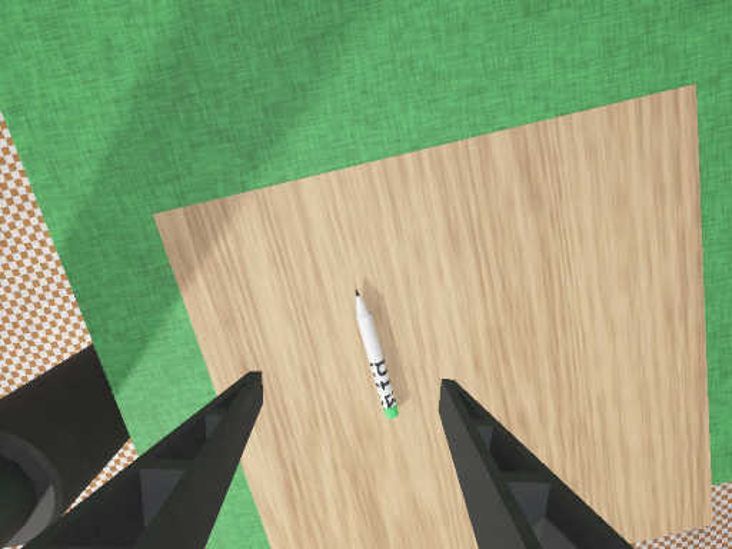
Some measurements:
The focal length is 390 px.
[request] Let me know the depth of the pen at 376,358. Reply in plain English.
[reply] I'd estimate 245 mm.
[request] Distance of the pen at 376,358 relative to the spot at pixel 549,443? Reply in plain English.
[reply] Roughly 143 mm.
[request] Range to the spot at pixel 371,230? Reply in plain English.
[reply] I'd say 237 mm.
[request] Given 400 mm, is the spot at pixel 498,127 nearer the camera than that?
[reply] Yes.
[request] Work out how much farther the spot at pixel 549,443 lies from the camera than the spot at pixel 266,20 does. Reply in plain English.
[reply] 64 mm more distance.
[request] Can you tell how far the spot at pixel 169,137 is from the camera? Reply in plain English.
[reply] Somewhere near 222 mm.
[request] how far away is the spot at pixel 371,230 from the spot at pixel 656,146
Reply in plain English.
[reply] Around 179 mm.
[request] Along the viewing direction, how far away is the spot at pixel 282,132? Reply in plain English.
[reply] About 224 mm from the camera.
